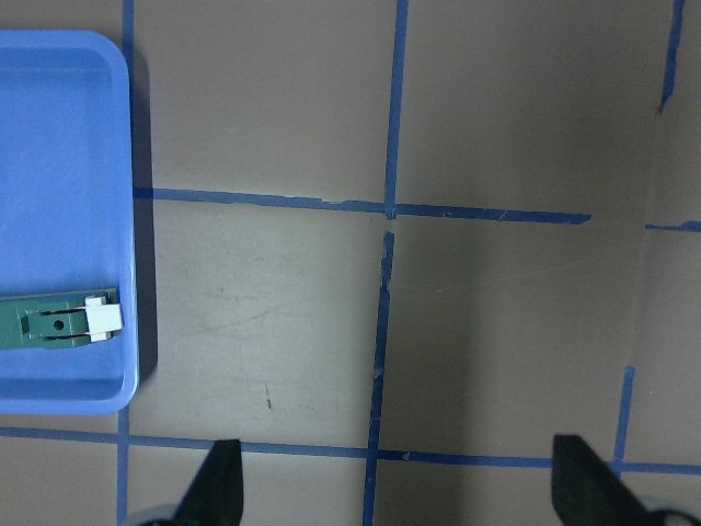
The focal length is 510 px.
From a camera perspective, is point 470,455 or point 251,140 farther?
point 470,455

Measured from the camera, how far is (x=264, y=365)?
0.48m

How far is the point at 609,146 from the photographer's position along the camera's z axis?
18.18 inches

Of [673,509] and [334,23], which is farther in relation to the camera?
[673,509]

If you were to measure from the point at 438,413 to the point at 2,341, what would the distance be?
40.0cm

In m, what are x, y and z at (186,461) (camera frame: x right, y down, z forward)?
(-0.163, 0.192, 0.495)

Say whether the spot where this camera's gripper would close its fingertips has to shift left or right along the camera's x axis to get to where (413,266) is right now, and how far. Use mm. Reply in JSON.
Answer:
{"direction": "right", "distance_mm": 43}

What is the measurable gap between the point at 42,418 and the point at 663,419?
1.975 feet

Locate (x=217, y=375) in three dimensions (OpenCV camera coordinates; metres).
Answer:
(-0.130, 0.105, 0.485)

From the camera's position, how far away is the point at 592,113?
45.8 centimetres

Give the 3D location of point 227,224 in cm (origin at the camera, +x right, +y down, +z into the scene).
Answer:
(-11.6, -3.8, 46.8)

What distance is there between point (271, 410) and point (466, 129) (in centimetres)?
32.0

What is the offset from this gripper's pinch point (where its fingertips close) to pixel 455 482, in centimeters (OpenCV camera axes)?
(8.7, 15.7, 34.0)

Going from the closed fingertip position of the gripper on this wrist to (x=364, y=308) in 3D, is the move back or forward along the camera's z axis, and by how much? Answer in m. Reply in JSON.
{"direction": "forward", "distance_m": 0.318}

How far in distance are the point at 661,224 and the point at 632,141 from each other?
8.1 centimetres

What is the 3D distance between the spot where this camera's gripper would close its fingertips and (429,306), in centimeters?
32.4

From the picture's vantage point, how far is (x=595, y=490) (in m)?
0.12

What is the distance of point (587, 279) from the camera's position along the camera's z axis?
47.7cm

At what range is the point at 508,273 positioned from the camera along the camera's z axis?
0.47 metres

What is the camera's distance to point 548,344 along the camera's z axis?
48.4 cm

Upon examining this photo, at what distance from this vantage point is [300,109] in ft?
1.49

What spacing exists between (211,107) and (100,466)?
0.36m

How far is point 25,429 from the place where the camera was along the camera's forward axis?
490mm

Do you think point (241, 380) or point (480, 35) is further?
point (241, 380)

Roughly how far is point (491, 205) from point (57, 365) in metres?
0.43
